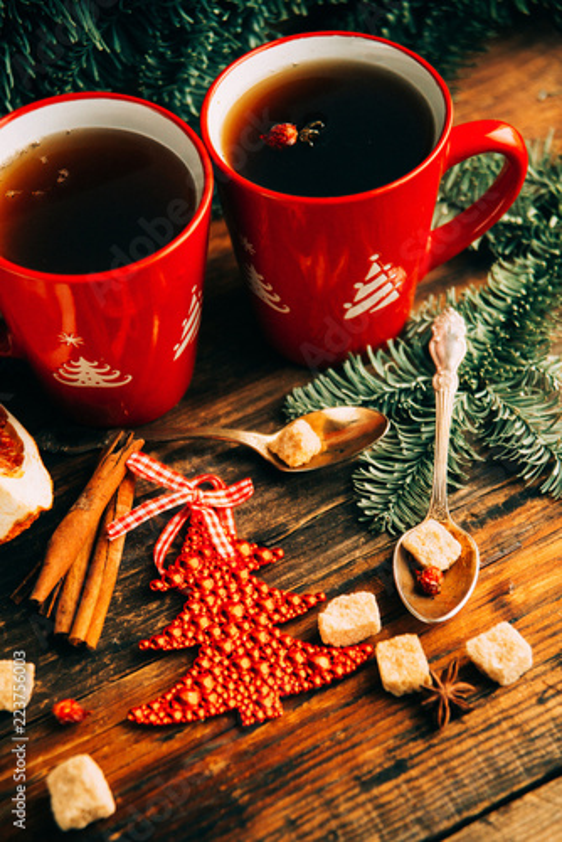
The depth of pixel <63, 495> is 44.7 centimetres.
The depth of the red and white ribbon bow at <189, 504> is 43.5 centimetres.
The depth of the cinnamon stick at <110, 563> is 42.8 centimetres.
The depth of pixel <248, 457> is 45.6 centimetres.
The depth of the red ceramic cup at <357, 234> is 41.7 centimetres.
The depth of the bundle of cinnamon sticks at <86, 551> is 43.2 centimetres.
